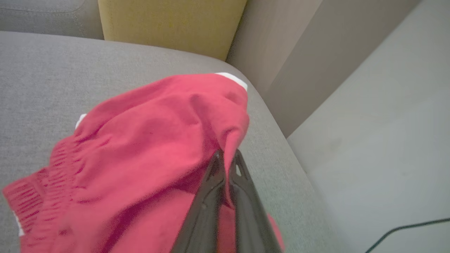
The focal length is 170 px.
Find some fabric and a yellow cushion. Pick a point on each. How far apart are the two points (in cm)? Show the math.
Fabric: pixel (64, 72), depth ≈ 19.6 cm
Yellow cushion: pixel (191, 25), depth ≈ 37.3 cm
Gap in the image plane ≈ 20.5 cm
Depth gap = 37.3 - 19.6 = 17.7 cm
Total distance = √(gap in the image plane² + depth gap²) = √(20.5² + 17.7²) = 27.1 cm
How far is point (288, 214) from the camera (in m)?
0.190
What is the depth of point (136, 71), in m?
0.241
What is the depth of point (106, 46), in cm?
25.6
